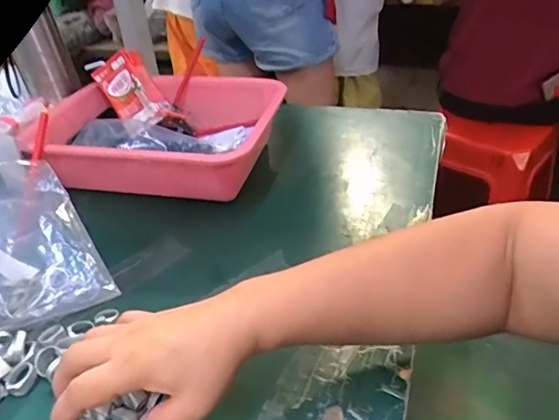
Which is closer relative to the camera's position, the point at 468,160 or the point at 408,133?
the point at 408,133

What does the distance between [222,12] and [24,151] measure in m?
0.65

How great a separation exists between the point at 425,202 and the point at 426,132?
0.16 meters

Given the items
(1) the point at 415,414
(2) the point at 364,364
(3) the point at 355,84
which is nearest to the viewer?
(2) the point at 364,364

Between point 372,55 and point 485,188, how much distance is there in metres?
0.46

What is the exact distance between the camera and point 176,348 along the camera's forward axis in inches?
11.56

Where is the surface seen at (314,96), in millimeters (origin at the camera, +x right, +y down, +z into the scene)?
(87, -282, 1167)

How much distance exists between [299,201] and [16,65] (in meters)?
0.44

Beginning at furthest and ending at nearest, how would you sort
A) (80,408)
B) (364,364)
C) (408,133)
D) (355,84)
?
1. (355,84)
2. (408,133)
3. (364,364)
4. (80,408)

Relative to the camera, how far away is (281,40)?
103.0 centimetres

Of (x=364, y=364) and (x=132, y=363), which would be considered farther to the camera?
(x=364, y=364)

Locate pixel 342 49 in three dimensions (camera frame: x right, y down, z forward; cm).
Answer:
(17.3, -44.0, 128.7)

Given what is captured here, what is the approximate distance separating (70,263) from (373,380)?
0.970ft

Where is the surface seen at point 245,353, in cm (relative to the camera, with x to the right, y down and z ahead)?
(-2.2, 9.4, 30.6)

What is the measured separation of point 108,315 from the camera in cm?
42.3

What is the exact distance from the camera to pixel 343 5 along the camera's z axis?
46.02 inches

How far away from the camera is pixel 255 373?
37.2 centimetres

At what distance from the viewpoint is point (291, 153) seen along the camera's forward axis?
0.63 metres

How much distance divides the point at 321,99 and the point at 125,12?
2.040 ft

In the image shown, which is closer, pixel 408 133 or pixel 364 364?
pixel 364 364

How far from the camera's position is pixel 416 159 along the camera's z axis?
615mm

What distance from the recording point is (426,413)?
1088 mm

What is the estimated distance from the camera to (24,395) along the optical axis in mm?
370
